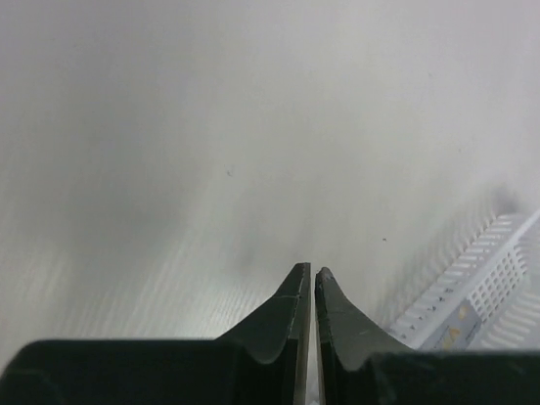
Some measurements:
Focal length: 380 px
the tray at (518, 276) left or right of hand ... right
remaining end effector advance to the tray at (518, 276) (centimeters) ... 10.9
